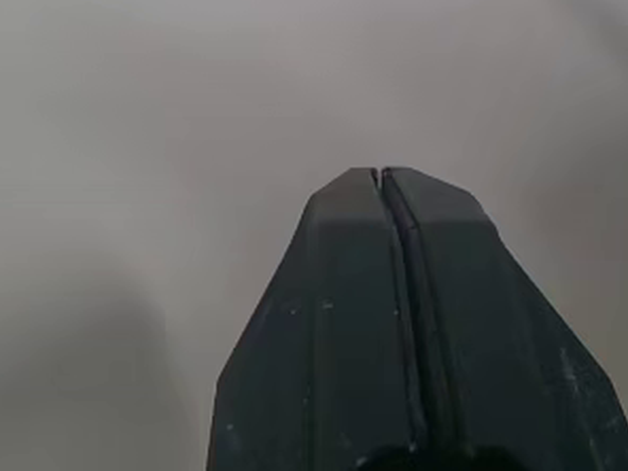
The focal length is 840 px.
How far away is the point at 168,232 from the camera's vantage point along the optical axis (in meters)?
0.130

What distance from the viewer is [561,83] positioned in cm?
17.6

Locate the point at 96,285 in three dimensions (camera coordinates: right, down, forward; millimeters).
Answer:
(-32, 7, 121)

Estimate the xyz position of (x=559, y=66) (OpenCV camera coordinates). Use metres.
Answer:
(0.053, -0.037, 0.179)

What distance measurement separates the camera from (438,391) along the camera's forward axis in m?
0.063

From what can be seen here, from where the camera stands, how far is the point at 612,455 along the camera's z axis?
6.2 centimetres

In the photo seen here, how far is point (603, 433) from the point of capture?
2.49 inches

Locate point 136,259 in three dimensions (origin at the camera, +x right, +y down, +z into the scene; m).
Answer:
(-0.027, 0.004, 0.125)

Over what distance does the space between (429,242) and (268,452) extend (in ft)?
0.078

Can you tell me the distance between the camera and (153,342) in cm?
11.9

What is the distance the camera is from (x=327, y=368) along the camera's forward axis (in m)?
0.064

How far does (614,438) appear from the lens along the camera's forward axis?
2.49 inches

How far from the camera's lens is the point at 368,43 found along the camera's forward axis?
0.164m
